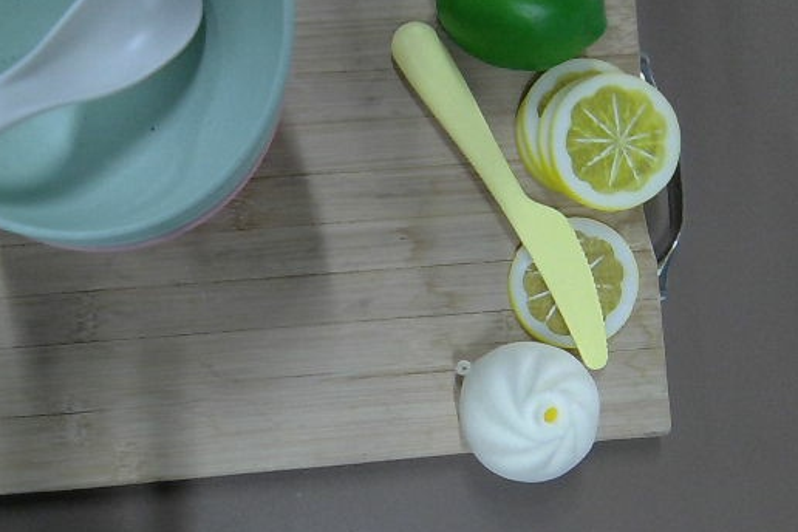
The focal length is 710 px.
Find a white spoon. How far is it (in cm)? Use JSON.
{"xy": [2, 99], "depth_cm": 22.4}
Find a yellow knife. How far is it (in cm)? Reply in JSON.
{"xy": [495, 186], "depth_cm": 31.7}
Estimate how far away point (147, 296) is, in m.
0.317
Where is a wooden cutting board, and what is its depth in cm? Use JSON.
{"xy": [203, 371], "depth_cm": 31.8}
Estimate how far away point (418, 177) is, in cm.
32.2
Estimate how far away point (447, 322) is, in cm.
32.2
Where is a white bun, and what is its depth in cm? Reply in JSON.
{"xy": [529, 410], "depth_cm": 28.7}
